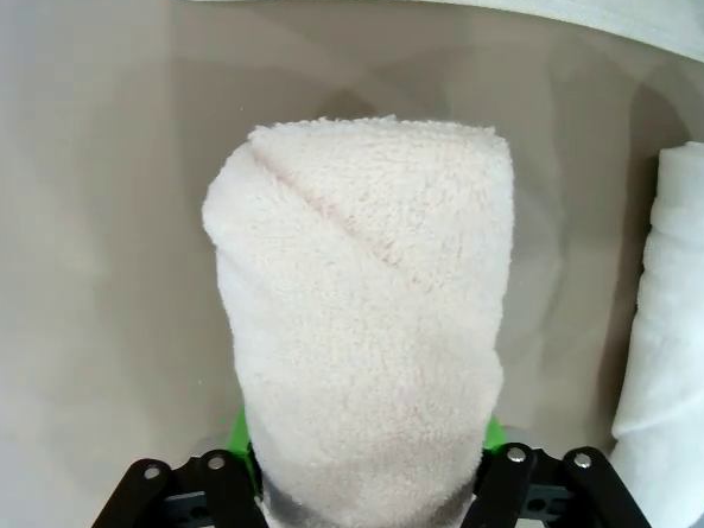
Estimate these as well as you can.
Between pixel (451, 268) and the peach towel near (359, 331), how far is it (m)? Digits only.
0.023
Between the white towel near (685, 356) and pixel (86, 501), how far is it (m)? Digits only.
0.286
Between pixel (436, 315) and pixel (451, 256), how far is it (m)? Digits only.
0.012
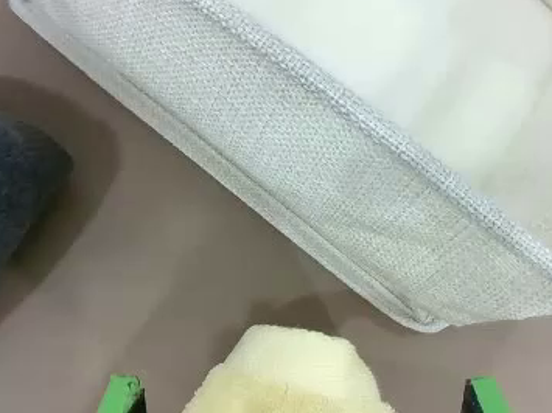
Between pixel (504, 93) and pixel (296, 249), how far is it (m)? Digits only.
0.138
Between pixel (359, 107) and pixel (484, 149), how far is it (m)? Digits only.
0.159
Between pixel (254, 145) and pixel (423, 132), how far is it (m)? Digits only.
0.111
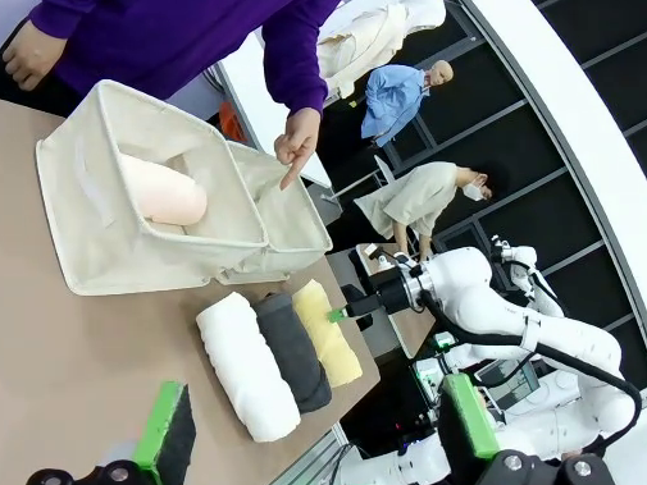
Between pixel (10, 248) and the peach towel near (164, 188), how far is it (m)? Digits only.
0.239
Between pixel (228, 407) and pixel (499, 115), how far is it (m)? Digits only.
4.226
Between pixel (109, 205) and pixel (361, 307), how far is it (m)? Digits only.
0.562
